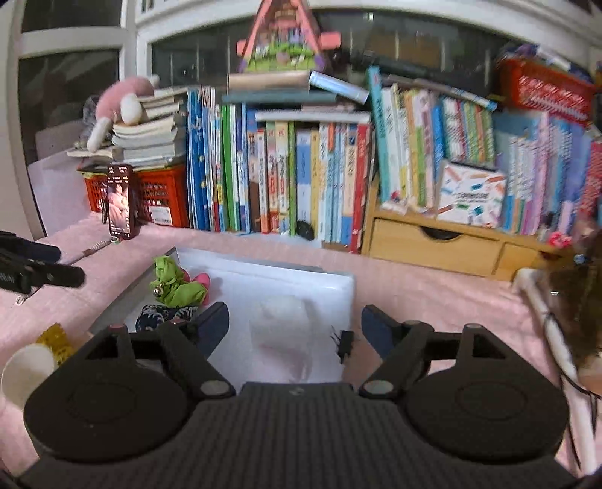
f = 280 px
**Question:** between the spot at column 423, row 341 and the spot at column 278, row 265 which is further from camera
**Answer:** The spot at column 278, row 265

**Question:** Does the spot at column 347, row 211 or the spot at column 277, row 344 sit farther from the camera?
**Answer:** The spot at column 347, row 211

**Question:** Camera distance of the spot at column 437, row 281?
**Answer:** About 41.4 cm

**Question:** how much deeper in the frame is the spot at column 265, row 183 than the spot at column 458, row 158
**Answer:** About 11.0 cm

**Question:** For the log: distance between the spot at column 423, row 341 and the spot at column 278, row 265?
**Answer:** About 34.2 cm

